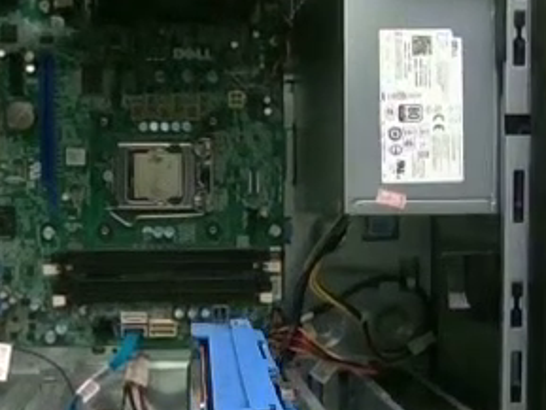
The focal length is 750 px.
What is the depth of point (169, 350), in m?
0.531
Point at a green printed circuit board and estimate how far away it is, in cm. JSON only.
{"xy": [106, 165], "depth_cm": 51.5}
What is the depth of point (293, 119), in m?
0.524
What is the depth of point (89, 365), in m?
0.525
